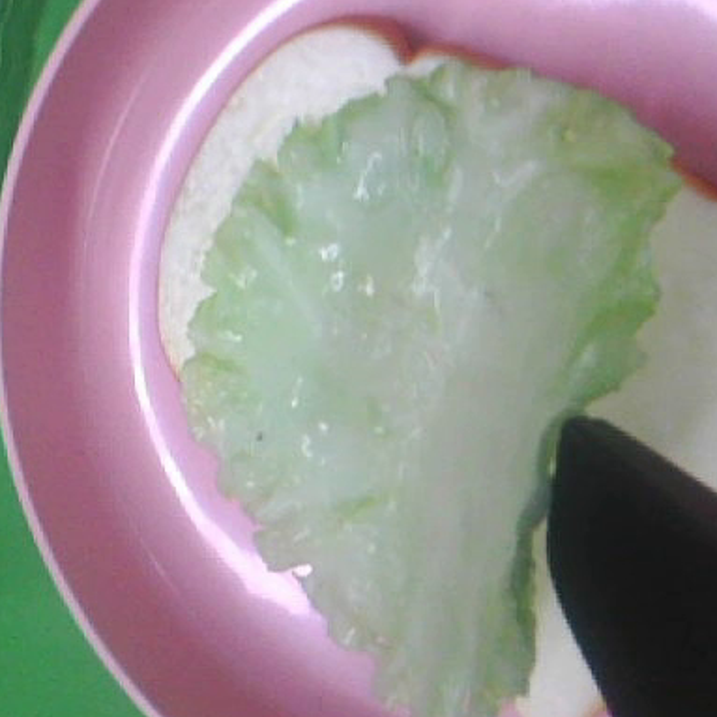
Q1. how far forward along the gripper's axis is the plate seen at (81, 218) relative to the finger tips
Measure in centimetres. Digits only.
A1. 12.1

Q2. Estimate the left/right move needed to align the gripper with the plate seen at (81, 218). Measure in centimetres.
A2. left by 3.9

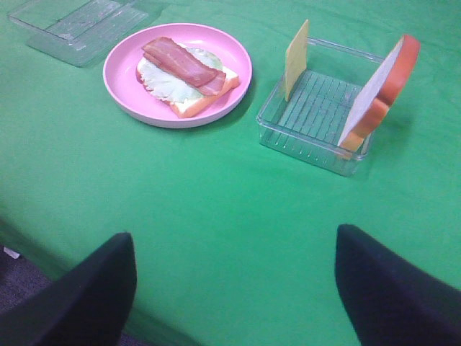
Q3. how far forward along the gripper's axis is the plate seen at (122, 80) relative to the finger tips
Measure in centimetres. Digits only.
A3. 42.1

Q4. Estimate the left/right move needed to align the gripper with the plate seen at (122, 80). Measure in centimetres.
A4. left by 14.4

